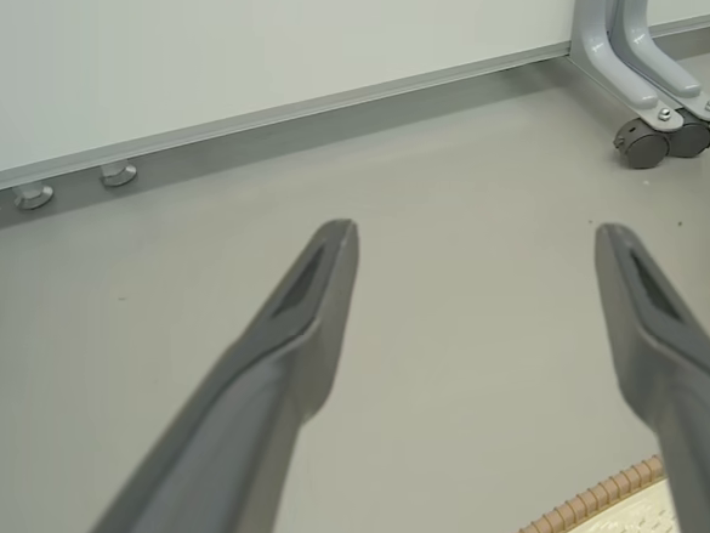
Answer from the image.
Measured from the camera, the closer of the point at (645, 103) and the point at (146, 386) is the point at (146, 386).
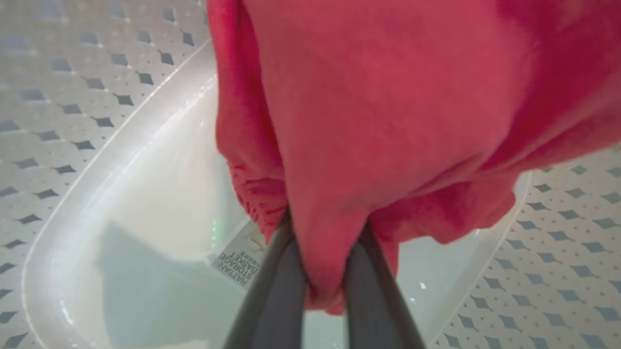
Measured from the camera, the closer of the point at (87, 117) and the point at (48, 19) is the point at (48, 19).
